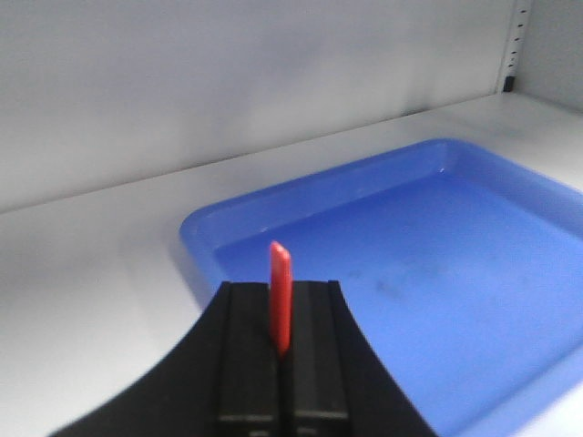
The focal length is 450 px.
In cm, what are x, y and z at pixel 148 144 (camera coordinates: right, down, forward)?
(-14.5, -5.9, 48.9)

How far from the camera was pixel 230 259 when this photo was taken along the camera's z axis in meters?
0.367

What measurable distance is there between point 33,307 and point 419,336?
0.901ft

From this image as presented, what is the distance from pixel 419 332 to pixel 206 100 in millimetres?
332

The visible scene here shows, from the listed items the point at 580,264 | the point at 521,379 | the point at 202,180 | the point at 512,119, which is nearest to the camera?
the point at 521,379

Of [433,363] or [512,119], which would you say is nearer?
[433,363]

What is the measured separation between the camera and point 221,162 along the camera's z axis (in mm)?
530

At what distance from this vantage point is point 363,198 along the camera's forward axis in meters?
0.446

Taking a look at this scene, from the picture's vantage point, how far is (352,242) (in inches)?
15.12

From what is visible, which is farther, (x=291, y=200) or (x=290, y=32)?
(x=290, y=32)

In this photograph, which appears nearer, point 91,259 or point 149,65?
point 91,259

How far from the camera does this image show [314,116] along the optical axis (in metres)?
0.581

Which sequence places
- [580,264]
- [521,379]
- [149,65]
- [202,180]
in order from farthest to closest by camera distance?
[202,180] > [149,65] > [580,264] > [521,379]

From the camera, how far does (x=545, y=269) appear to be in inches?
13.83

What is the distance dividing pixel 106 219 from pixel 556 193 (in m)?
0.410

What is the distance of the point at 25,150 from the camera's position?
433 millimetres

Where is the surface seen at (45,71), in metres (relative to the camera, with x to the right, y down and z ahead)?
(-0.215, -0.116, 0.412)

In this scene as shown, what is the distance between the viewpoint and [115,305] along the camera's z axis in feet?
1.088

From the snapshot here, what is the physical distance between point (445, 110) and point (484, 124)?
0.065 metres

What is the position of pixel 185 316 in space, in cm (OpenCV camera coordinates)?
(-6.8, 8.4, 32.0)

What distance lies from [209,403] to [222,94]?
464mm

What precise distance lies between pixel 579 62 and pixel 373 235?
0.464 metres

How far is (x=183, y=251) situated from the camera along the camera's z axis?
0.383m
